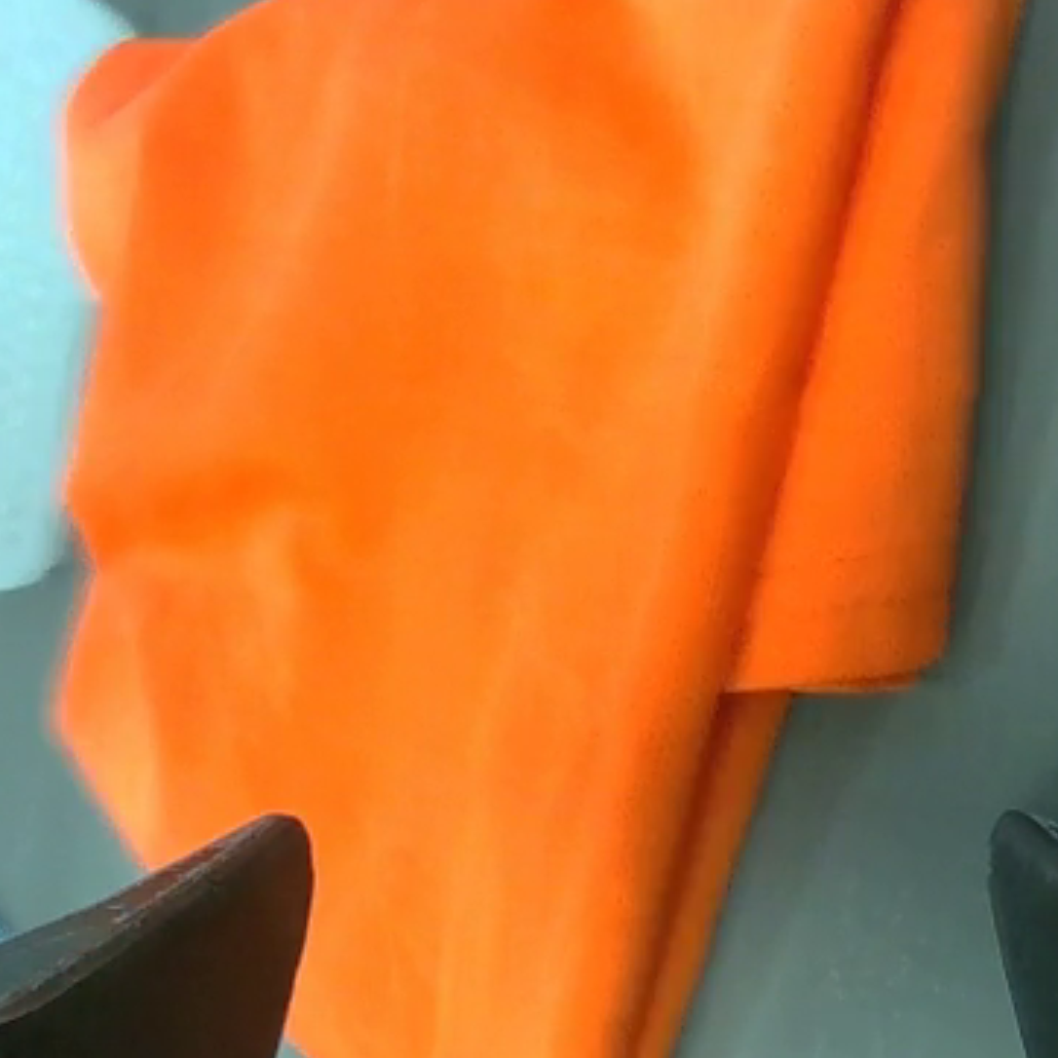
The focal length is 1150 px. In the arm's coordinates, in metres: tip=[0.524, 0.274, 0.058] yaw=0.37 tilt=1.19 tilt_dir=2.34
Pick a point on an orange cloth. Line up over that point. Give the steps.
Orange cloth: at (521, 425)
Where the gripper would land: (808, 845)
Error right in the image ~ -0.033 m
Error up in the image ~ 0.065 m
Image right, in the arm's axes = (cos(yaw), sin(yaw)) = (cos(0.37), sin(0.37)) = (0.932, 0.362)
Image up, in the arm's axes = (-sin(yaw), cos(yaw)) = (-0.362, 0.932)
Move = error right * image right + error up * image up = -0.033 * (0.932, 0.362) + 0.065 * (-0.362, 0.932) = (-0.054, 0.049) m
Goal = tip + move = (0.524, 0.274) + (-0.054, 0.049) = (0.470, 0.323) m
Length of the move = sqrt((-0.054)**2 + 0.049**2) = 0.073 m
Already lined up (within 0.02 m)? 0.073 >= 0.02, so no
